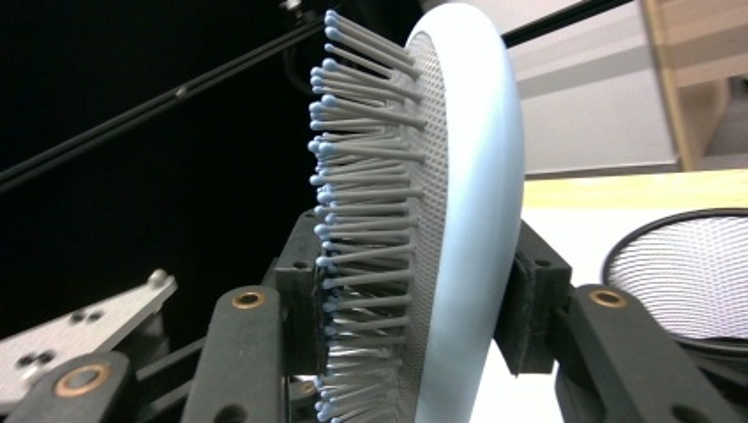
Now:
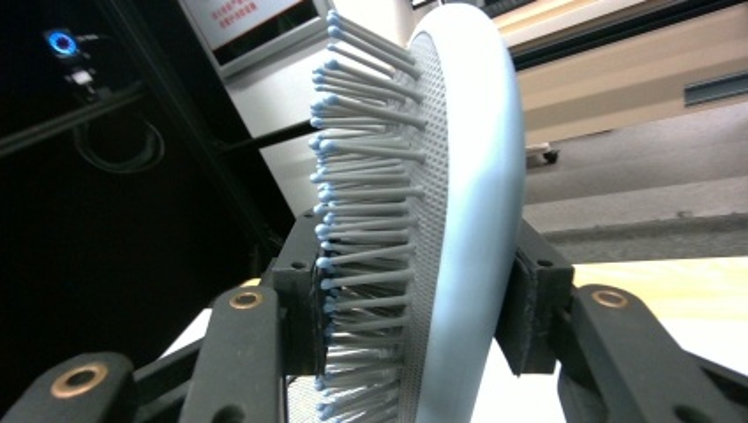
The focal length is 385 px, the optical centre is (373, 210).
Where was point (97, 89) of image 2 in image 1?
[305, 12]
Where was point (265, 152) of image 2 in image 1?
hidden
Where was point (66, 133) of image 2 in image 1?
[279, 55]
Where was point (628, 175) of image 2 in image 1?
out of view
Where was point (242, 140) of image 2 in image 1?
hidden
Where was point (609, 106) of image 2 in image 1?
out of view
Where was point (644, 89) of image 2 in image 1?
out of view
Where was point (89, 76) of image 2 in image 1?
[298, 0]
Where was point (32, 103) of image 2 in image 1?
[257, 27]
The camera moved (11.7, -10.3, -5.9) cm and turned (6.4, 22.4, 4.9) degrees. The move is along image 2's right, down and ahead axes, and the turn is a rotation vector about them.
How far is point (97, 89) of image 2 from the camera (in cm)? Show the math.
In image 1: (305, 12)
Lens distortion: small
Without the rotation = (305, 12) rotated by (-6.4, -22.4, -4.9) degrees = (119, 50)
Shift in y = 50 − 89 = -39 px
Pixels from centre = 50 − 210 = -160 px
Depth = (focal length × move down − pixels from centre × move ahead) / shift = (385 × (-10.3) − (-160) × (-5.9)) / (-39) = (-3965.5 − 944) / (-39) = -4909.5 / (-39) = 125.9 cm
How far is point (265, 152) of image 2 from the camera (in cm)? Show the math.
In image 1: hidden, so can't triangulate
Depth ≈ 177.2 cm
